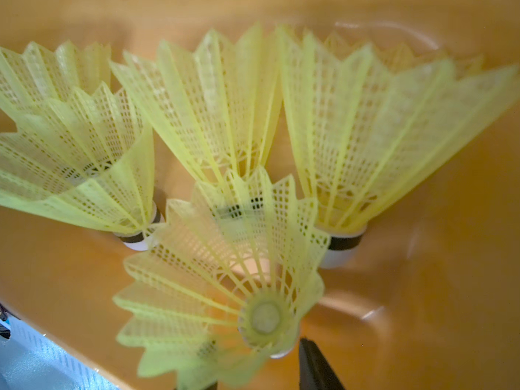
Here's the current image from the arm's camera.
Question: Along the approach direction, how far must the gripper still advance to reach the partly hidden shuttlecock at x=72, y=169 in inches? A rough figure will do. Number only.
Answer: 2

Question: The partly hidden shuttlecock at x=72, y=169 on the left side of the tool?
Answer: Yes

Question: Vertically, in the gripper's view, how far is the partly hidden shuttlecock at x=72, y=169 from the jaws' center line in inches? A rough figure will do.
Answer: up: 2

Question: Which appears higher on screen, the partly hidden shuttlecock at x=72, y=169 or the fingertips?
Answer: The partly hidden shuttlecock at x=72, y=169

